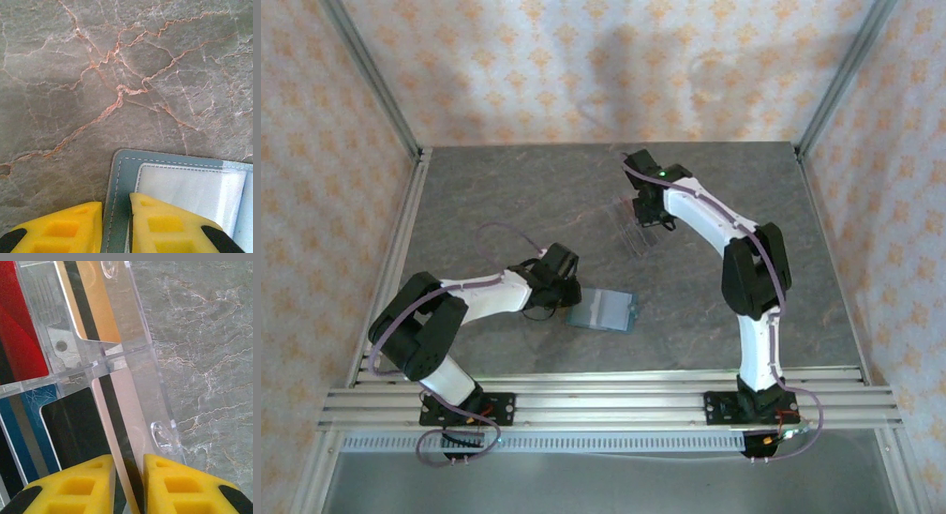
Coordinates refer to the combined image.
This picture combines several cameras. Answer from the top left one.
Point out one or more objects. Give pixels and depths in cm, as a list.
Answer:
- grey marbled tabletop (50,78): 7.9 cm
- open teal stitched card holder (124,169): 9.3 cm

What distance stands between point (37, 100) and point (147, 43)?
0.05 metres

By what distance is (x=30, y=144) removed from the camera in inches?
3.10

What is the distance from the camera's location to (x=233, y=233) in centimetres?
12.1

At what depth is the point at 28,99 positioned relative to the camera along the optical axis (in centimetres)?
7.7

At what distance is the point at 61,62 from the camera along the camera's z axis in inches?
3.13

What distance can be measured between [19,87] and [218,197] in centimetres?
11.1

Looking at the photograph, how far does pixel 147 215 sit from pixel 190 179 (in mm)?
44

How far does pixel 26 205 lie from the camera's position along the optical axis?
3.17 inches

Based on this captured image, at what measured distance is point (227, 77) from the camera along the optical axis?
0.11 metres

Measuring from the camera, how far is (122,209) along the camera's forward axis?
0.311ft

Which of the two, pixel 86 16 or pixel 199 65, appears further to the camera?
pixel 199 65

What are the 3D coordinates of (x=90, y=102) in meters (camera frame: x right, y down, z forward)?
(-0.015, -0.010, 0.086)

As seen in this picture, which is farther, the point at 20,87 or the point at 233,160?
the point at 233,160

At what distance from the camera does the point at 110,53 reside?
0.09m

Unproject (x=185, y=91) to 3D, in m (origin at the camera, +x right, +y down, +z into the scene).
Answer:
(0.028, -0.017, 0.102)

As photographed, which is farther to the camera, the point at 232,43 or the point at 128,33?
the point at 232,43

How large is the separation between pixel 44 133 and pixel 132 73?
0.149 ft
